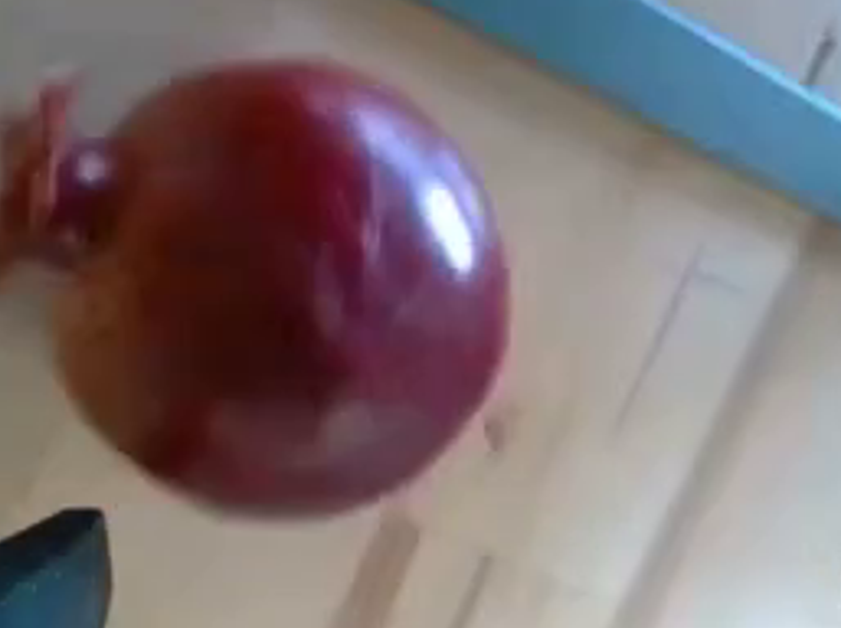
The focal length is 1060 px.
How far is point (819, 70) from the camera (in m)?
0.16
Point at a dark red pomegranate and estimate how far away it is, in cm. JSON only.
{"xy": [266, 227], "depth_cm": 9.6}
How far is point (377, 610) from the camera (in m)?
0.15
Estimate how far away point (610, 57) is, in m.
0.14
